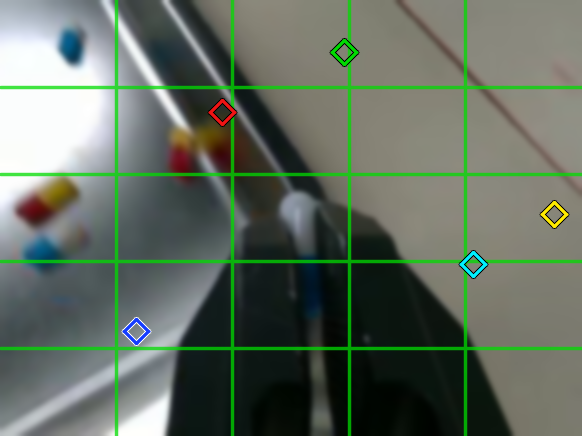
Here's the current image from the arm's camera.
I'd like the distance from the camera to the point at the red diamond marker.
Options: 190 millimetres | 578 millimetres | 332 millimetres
190 millimetres
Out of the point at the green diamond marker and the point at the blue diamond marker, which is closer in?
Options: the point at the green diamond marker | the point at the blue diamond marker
the point at the blue diamond marker
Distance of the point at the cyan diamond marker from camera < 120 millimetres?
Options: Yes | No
No
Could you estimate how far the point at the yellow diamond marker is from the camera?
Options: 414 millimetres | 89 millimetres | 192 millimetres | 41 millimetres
192 millimetres
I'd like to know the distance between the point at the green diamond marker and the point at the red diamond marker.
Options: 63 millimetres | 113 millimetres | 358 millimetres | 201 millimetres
63 millimetres
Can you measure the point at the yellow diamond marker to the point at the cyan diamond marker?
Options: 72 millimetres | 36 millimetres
36 millimetres
